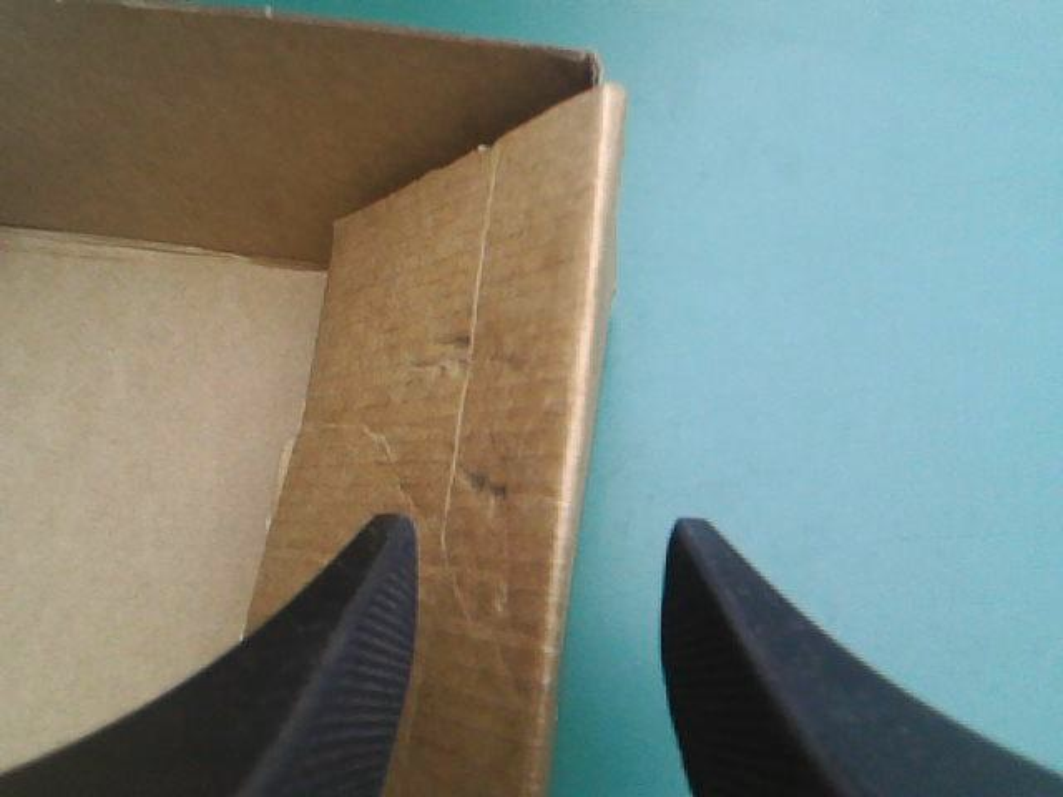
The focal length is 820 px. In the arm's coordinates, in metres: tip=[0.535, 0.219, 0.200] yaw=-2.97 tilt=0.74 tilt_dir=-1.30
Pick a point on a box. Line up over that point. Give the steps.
Box: pixel (308, 248)
Where the gripper would land: (542, 580)
Gap right in the picture ≈ -0.078 m
Gap up in the picture ≈ 0.107 m
Picture right, in the arm's axes = (cos(yaw), sin(yaw)) = (cos(-2.97), sin(-2.97)) = (-0.985, -0.171)
Picture up, in the arm's axes = (-sin(yaw), cos(yaw)) = (0.171, -0.985)
Move = gap right × picture right + gap up × picture up = -0.078 × (-0.985, -0.171) + 0.107 × (0.171, -0.985) = (0.095, -0.092) m
Goal = tip + move = (0.535, 0.219) + (0.095, -0.092) = (0.630, 0.127) m
Length of the move = √(0.095² + (-0.092)²) = 0.132 m
Lined up before moving (within 0.02 m)? 0.132 ≥ 0.02, so no
